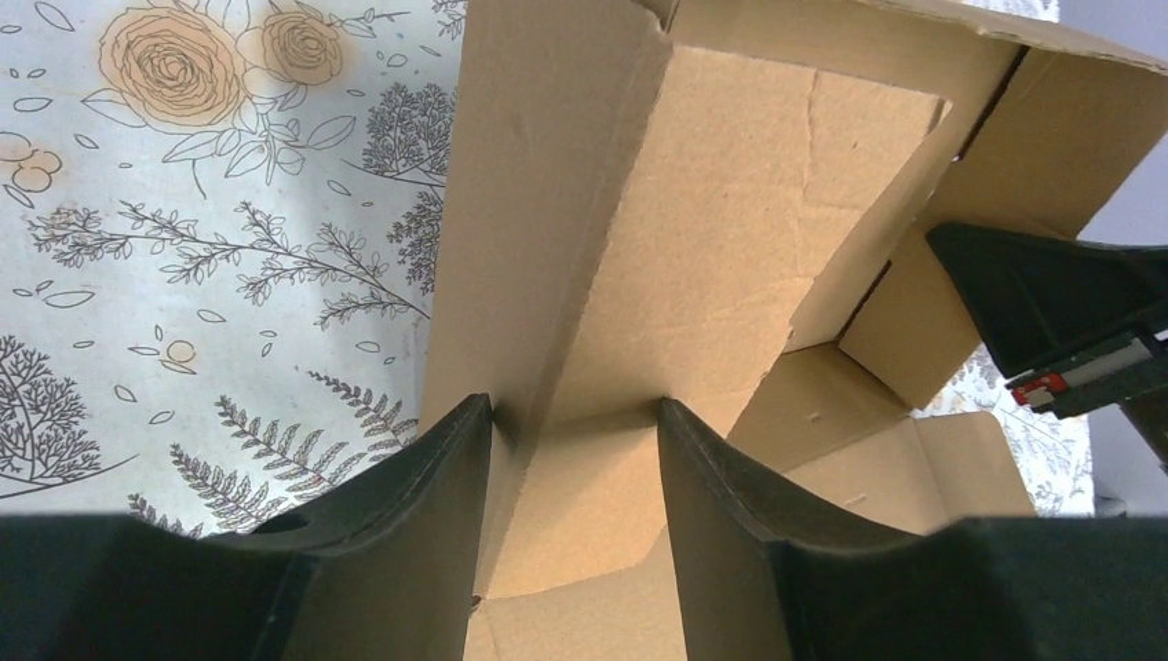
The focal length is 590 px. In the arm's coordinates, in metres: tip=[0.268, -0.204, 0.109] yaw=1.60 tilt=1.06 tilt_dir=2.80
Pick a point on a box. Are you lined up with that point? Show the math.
Box: at (719, 150)
Spot straight below the gripper: (578, 411)
Error right in the picture ~ -0.010 m, ignoring height (the point only appears right of the landing spot because of the viewpoint)
Error up in the picture ~ 0.046 m
Picture right, in the arm's axes = (cos(yaw), sin(yaw)) = (cos(1.60), sin(1.60)) = (-0.029, 1.000)
Picture up, in the arm's axes = (-sin(yaw), cos(yaw)) = (-1.000, -0.029)
Move = error right * picture right + error up * picture up = -0.010 * (-0.029, 1.000) + 0.046 * (-1.000, -0.029) = (-0.046, -0.011) m
Target = tip + move = (0.268, -0.204) + (-0.046, -0.011) = (0.222, -0.215) m
Length of the move = sqrt((-0.046)**2 + (-0.011)**2) = 0.047 m
Lined up (within 0.02 m)? 0.047 >= 0.02, so no
